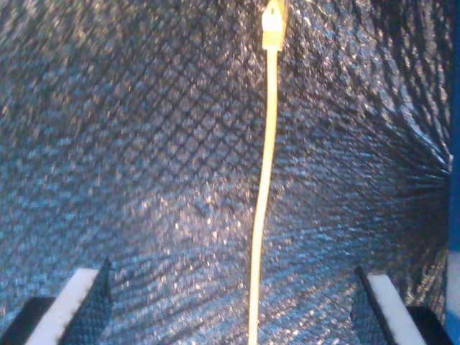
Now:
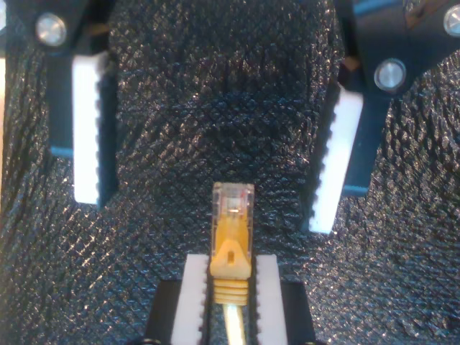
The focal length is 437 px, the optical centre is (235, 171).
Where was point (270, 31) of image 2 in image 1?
out of view
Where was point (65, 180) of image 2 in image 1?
out of view
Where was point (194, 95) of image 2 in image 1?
out of view
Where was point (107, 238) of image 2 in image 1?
out of view
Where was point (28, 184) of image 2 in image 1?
out of view
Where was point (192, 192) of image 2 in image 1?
out of view
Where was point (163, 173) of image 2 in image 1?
out of view
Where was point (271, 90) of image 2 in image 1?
out of view
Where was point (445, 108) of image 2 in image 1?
out of view
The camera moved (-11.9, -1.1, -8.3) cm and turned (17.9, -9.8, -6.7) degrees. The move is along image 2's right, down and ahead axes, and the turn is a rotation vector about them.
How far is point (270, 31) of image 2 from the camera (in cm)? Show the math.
Match in image 1: out of view, so can't triangulate
Depth ≈ 35.9 cm
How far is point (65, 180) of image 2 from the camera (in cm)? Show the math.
Match in image 1: out of view, so can't triangulate
Depth ≈ 38.8 cm
